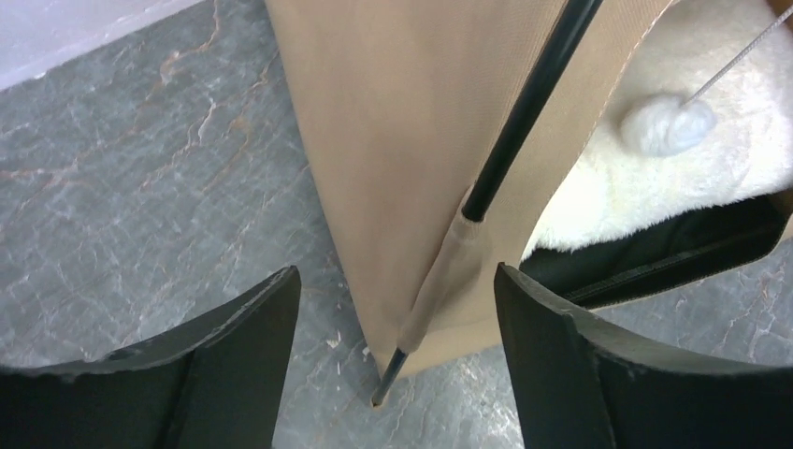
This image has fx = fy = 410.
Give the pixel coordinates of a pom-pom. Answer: [666, 124]
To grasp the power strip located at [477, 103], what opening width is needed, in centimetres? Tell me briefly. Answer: I don't see a power strip.
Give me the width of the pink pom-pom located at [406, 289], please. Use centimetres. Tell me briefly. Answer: I can't see the pink pom-pom here.
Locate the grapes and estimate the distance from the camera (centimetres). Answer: I'd need a view that shows the grapes, and this one doesn't.
